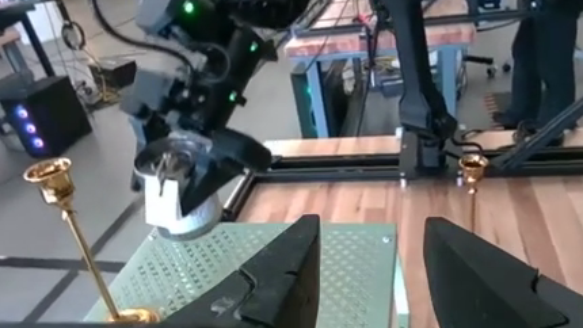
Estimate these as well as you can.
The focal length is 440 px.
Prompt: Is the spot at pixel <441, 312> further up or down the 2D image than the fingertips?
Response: down

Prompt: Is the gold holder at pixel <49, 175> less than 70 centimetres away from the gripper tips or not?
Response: yes

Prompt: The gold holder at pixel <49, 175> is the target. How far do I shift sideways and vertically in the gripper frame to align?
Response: 22.4 centimetres to the left / 6.2 centimetres down

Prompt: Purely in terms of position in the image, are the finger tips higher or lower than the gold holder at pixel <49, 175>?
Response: lower

